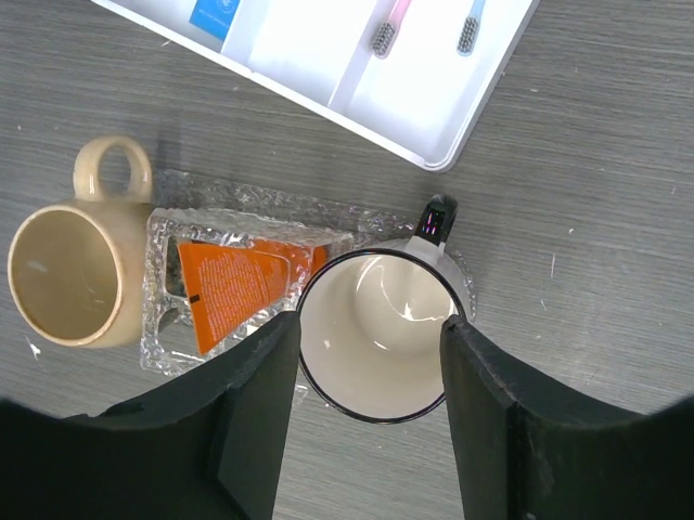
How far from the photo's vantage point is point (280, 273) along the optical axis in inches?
9.88

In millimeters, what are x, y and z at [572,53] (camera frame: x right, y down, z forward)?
(138, -127, 278)

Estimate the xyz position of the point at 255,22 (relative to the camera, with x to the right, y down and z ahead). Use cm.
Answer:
(-6.2, -16.1, 32.3)

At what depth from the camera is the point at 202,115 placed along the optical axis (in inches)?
13.89

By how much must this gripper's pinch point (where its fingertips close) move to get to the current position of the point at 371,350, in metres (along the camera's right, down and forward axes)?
(0.010, 0.039, 0.157)

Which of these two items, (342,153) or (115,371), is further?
(115,371)

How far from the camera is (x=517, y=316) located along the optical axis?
0.307m

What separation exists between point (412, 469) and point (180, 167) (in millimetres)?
286

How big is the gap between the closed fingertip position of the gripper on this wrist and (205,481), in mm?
85

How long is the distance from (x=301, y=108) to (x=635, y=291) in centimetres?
25.3

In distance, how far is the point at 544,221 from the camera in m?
0.295

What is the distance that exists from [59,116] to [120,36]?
0.276 feet

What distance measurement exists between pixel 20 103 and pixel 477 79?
363mm

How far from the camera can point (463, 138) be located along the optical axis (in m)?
0.276

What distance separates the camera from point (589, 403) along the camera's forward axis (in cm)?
7.5

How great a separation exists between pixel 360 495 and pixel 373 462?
31 millimetres

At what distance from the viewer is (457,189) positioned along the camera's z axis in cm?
30.8

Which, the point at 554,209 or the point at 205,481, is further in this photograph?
the point at 554,209

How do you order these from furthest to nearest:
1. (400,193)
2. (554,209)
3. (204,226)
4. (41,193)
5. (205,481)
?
(41,193), (400,193), (554,209), (204,226), (205,481)

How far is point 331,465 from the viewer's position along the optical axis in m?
0.359

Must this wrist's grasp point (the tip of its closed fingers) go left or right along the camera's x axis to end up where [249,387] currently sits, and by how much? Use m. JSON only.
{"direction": "left", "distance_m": 0.025}

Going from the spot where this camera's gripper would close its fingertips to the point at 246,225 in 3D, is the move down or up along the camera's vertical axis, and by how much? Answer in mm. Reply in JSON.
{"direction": "up", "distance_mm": 40}

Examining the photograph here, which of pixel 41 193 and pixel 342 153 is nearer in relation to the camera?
pixel 342 153

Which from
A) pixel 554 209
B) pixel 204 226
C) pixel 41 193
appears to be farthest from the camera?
pixel 41 193

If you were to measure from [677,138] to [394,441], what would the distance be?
274 mm

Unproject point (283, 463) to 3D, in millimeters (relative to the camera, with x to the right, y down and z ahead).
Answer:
(-49, 160, 371)

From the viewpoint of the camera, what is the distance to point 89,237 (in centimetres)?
33.6
